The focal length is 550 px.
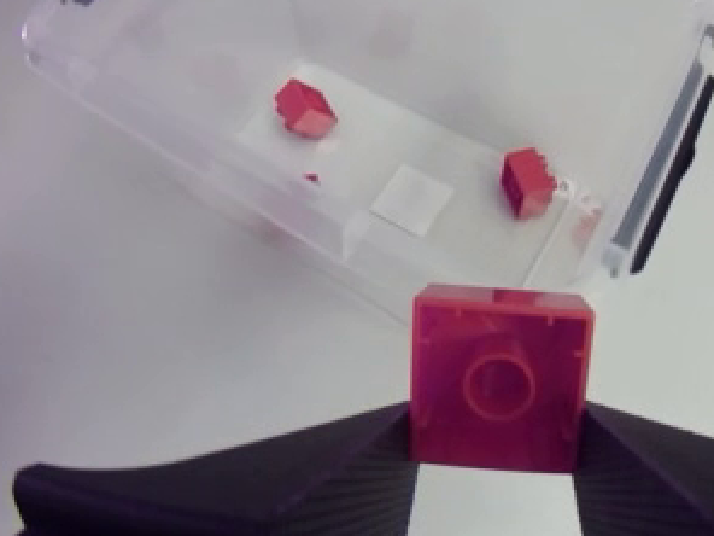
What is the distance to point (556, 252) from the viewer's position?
32.1cm

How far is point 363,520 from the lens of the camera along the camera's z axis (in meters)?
0.070

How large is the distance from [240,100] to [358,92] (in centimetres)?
8.6

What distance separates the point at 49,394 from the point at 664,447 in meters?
0.382

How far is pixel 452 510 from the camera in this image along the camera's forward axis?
0.275 meters

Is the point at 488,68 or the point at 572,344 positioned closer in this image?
the point at 572,344

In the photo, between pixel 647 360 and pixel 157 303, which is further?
pixel 157 303

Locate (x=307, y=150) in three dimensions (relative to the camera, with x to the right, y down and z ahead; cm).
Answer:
(-3.6, -7.9, 37.2)

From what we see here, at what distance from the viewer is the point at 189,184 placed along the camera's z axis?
37.2 centimetres

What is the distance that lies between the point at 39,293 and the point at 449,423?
37.3 cm

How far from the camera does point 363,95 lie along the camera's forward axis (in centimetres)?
38.4

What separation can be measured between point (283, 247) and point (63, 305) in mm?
172

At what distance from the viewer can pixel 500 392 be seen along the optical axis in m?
0.090

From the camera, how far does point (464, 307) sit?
0.090 m

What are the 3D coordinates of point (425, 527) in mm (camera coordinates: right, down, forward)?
(31, 141, 274)

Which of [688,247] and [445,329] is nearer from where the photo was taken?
[445,329]

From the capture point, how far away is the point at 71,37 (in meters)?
0.235

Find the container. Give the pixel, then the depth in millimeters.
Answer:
[681,92], 172 millimeters

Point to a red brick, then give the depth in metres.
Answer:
[502,375], 0.089 metres
